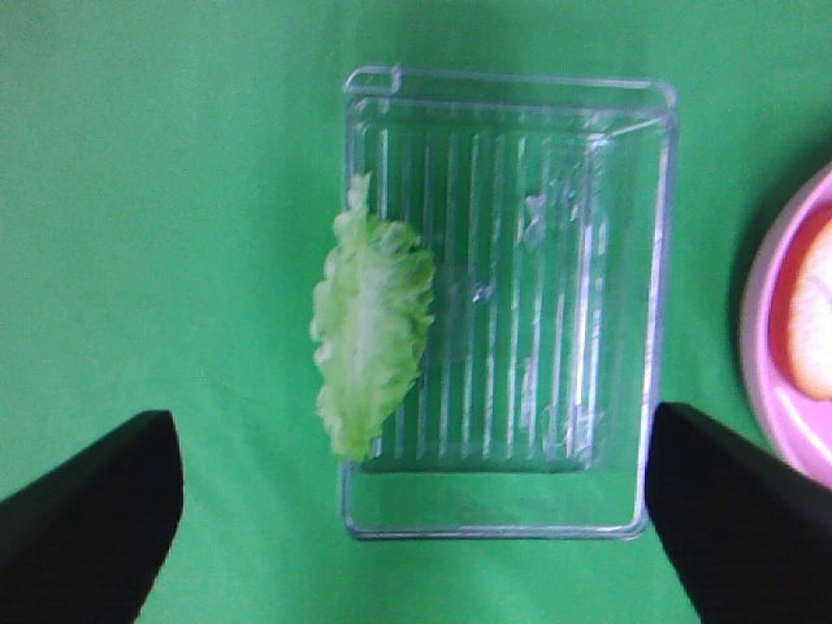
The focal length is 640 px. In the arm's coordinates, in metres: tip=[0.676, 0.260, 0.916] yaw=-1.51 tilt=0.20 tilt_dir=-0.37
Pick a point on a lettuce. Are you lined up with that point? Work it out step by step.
Lettuce: pixel (371, 319)
Going straight down, the gripper lands at: (374, 281)
Error right in the image: about -0.002 m
Error up in the image: about -0.018 m
Image right, in the arm's axes = (cos(yaw), sin(yaw)) = (cos(-1.51), sin(-1.51)) = (0.061, -0.998)
Image up, in the arm's axes = (-sin(yaw), cos(yaw)) = (0.998, 0.061)
Move = error right * image right + error up * image up = -0.002 * (0.061, -0.998) + (-0.018) * (0.998, 0.061) = (-0.018, 0.001) m
New position = tip + move = (0.676, 0.260) + (-0.018, 0.001) = (0.658, 0.261) m
Distance to move = sqrt((-0.018)^2 + 0.001^2) = 0.018 m
Lined up (within 0.02 m)? 0.018 < 0.02, so yes
